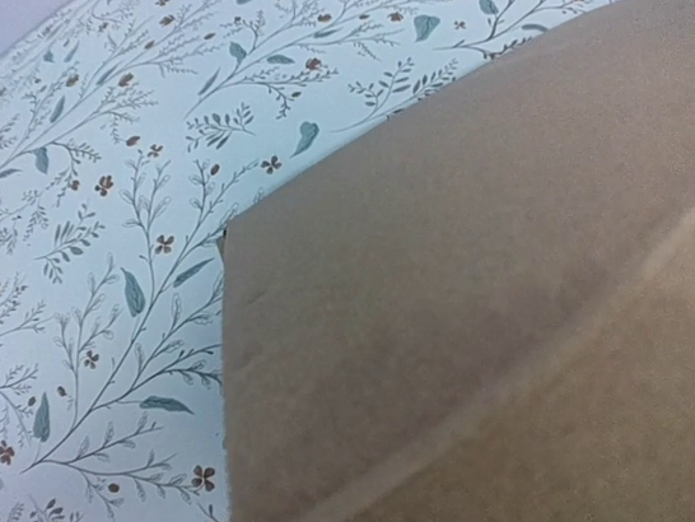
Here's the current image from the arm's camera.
<question>How far is the point at (107, 304) from where the picture was taken (cm)?</question>
<answer>Somewhere near 24.5 centimetres.</answer>
<question>Check whether the distance from the camera to the point at (189, 376) is below 15 centimetres. (Y/N)</question>
<answer>N</answer>
<question>Give me the range from the camera to the point at (280, 51). I need it in cm.</question>
<answer>The point at (280, 51) sits about 29.8 centimetres away.</answer>
<question>How far from the point at (387, 31) is the point at (107, 304) (cm)?</question>
<answer>approx 27.3 centimetres</answer>
<question>Please tell me the depth of the point at (164, 131) as seen from the camera. I need it in cm.</question>
<answer>I'd say 28.6 centimetres.</answer>
<question>Estimate how far from the lens the point at (381, 99) is. I need it in cm.</question>
<answer>About 27.0 centimetres from the camera.</answer>
